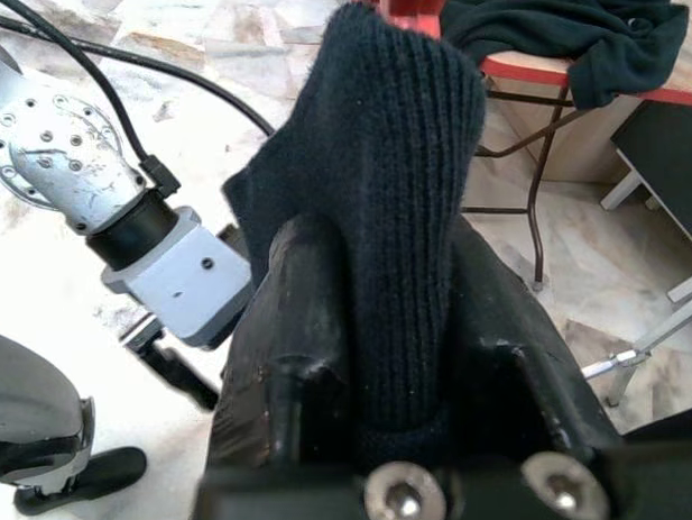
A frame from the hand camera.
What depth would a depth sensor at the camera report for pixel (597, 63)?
About 23.9 inches
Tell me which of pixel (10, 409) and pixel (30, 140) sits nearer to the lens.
Pixel (30, 140)
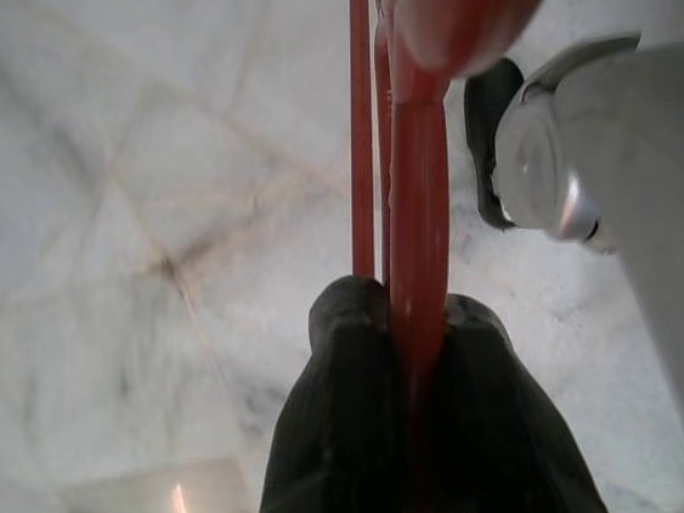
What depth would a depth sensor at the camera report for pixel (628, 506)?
About 27.7 inches
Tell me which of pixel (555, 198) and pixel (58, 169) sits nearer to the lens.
Pixel (555, 198)
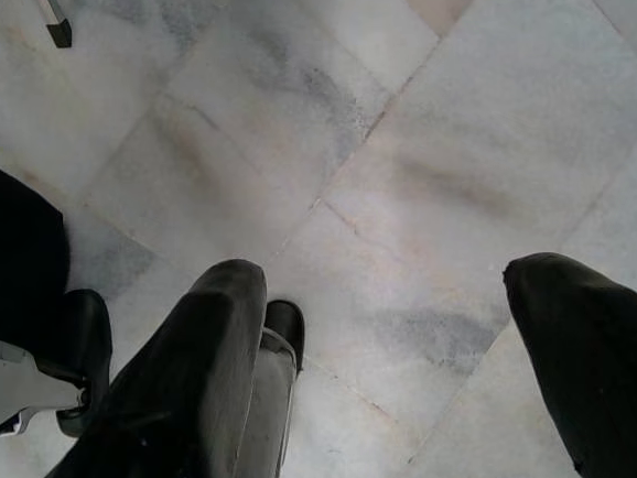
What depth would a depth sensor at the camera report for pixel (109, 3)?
About 23.9 inches
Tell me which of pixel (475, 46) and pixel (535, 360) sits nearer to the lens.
Pixel (535, 360)
